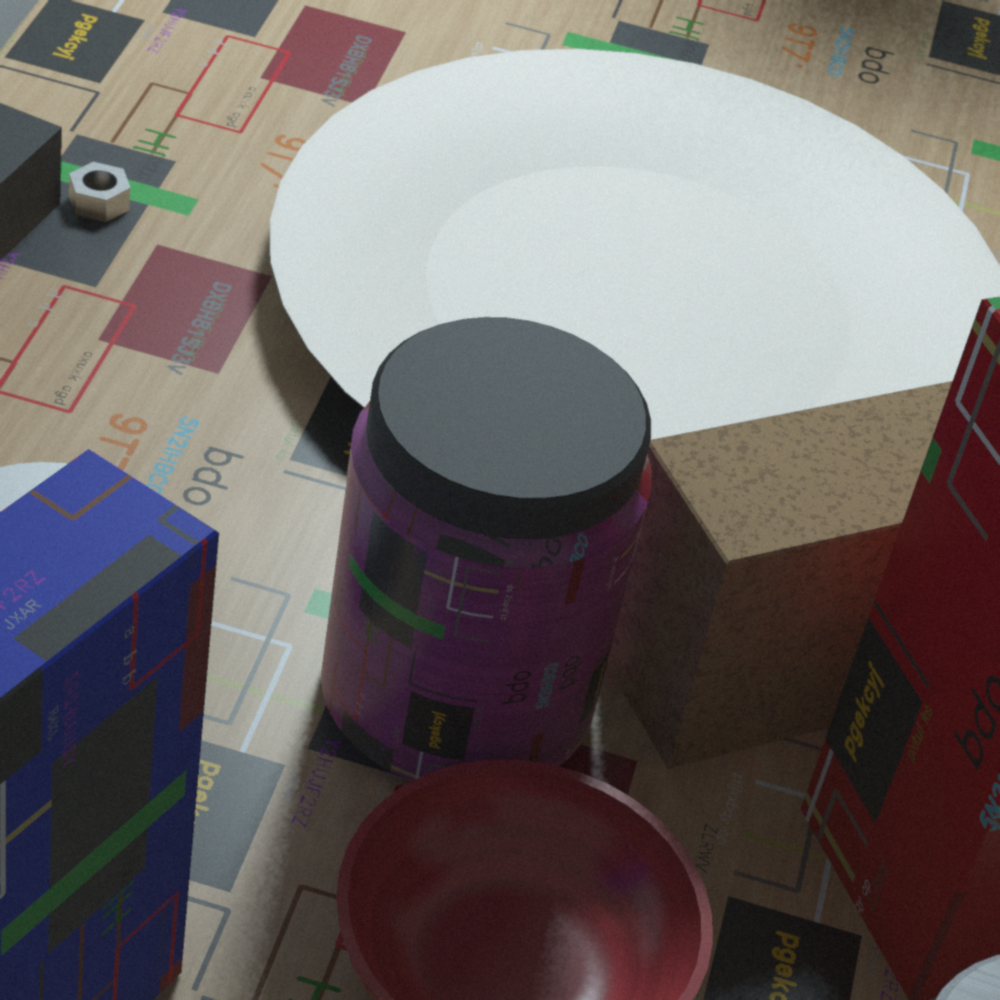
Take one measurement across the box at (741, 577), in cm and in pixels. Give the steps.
Actual span ~ 11.0 cm
Endpoints: (675, 766), (801, 410)
Span in pixels = sqrt((801 - 675)**2 + (766 - 410)**2) = 378 px
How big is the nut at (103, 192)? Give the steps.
Actual span ~ 2.1 cm
Endpoints: (69, 192), (129, 192)
Span in pixels = 129 - 69 = 60 px
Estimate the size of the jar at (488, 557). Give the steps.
Actual span ~ 12.5 cm
Endpoints: (461, 763), (520, 319)
Span in pixels = sqrt((520 - 461)**2 + (763 - 319)**2) = 448 px
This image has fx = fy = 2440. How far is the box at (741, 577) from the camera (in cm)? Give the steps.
Depth = focal length * actual span / span in pixels = 2440 * 11.0 / 378 = 71.0 cm
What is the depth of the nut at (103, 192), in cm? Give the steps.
Depth = focal length * actual span / span in pixels = 2440 * 2.1 / 60 = 85.4 cm
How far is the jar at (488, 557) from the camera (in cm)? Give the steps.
Depth = focal length * actual span / span in pixels = 2440 * 12.5 / 448 = 68.1 cm
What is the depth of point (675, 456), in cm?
68.3
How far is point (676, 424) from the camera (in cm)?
82.0
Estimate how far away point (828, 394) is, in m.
0.842
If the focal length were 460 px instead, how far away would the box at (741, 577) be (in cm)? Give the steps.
Depth = focal length * actual span / span in pixels = 460 * 11.0 / 378 = 13.4 cm
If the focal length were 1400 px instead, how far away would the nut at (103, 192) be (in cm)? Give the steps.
Depth = focal length * actual span / span in pixels = 1400 * 2.1 / 60 = 49.0 cm
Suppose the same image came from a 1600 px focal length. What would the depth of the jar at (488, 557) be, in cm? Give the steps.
Depth = focal length * actual span / span in pixels = 1600 * 12.5 / 448 = 44.6 cm
